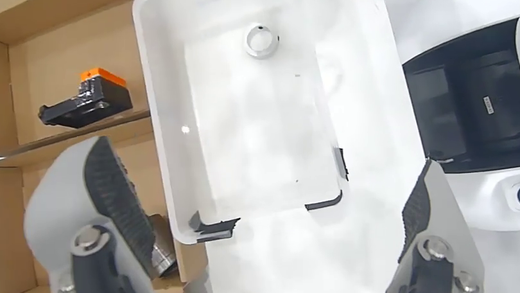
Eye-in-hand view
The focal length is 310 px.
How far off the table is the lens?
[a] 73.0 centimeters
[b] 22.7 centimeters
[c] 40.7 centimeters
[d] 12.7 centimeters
[c] 40.7 centimeters

